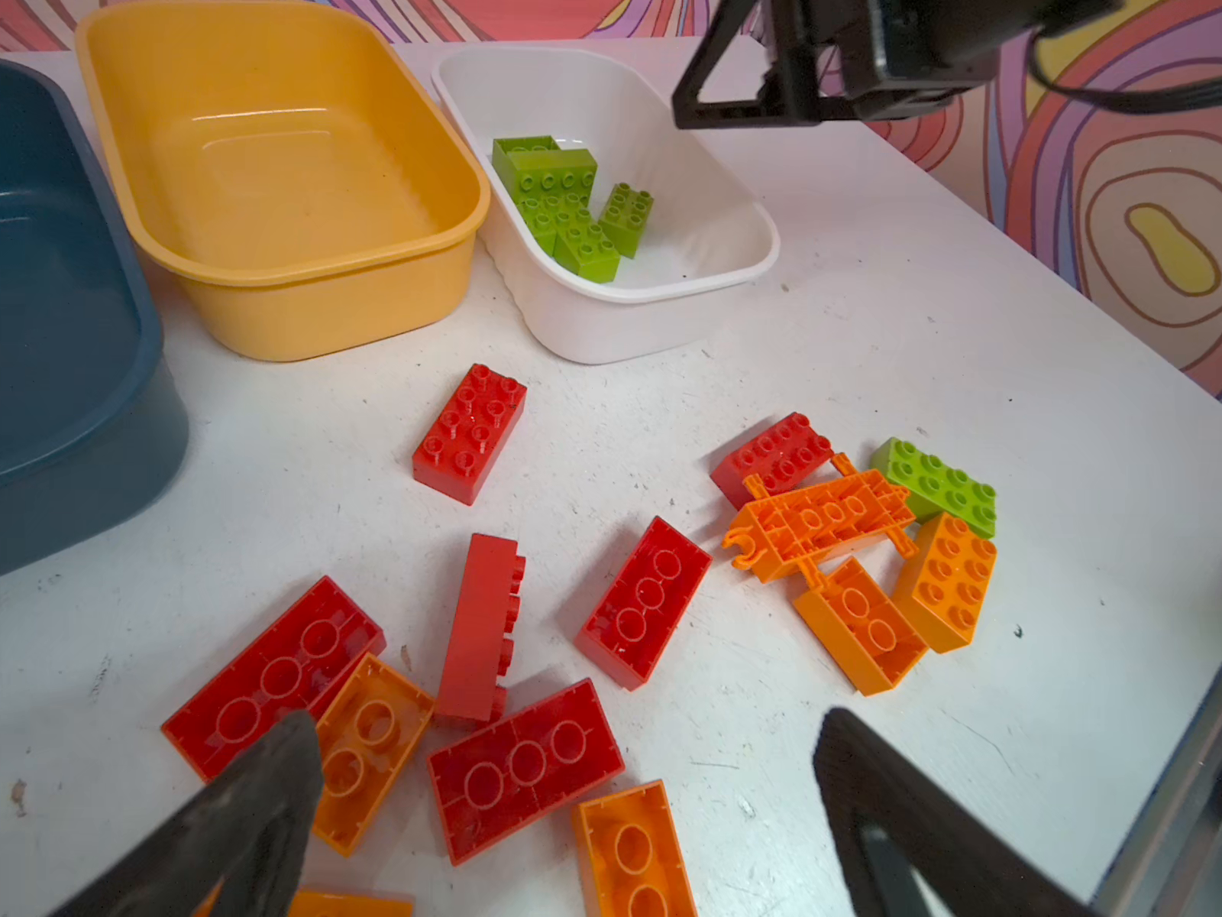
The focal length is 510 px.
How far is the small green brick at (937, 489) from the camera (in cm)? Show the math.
Real size ≈ 3.6 cm
Opposite edges: (920, 520), (949, 468)
Size in the image = √((949 − 920)² + (520 − 468)²) = 60 px
Depth = focal length × real size ÷ size in the image = 510 × 3.6 ÷ 60 = 30.6 cm
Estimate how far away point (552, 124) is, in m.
0.419
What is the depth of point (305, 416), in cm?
25.7
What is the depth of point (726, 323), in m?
0.360
